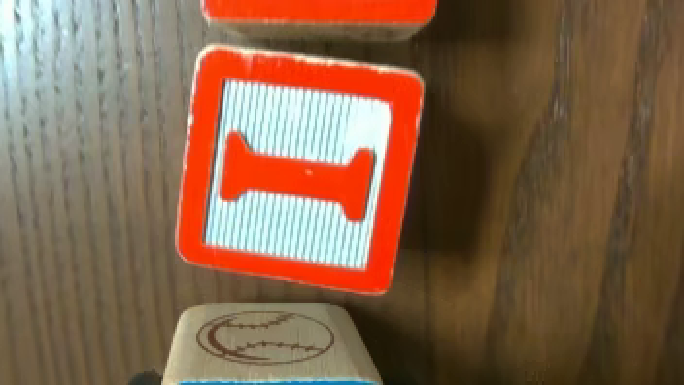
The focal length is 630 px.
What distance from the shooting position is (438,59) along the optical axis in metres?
0.110

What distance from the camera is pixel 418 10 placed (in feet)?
0.261

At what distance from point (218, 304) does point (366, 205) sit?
0.048m

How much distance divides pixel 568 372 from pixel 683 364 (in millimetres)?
19

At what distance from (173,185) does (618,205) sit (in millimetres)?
78

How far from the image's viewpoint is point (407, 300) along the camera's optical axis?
11.7 centimetres

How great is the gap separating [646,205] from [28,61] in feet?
0.368

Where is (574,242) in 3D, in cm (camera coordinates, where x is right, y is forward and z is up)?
(4.0, 11.5, -0.9)

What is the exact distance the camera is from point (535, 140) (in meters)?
0.112

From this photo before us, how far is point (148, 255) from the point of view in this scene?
116 mm

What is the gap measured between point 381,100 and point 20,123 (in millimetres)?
72

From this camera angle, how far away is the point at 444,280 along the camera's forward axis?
116 mm

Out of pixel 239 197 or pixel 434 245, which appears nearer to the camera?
pixel 239 197

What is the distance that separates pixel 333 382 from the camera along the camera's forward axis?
0.081 metres

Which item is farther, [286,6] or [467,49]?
[467,49]

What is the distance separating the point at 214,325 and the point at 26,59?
61 mm

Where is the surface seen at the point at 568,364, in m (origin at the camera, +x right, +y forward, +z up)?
(0.040, 0.119, -0.031)

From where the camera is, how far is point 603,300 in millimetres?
117

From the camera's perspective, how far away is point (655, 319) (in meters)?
0.117

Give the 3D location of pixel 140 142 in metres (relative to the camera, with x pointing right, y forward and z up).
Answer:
(-0.037, 0.112, 0.009)

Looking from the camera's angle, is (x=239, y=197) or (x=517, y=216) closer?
(x=239, y=197)
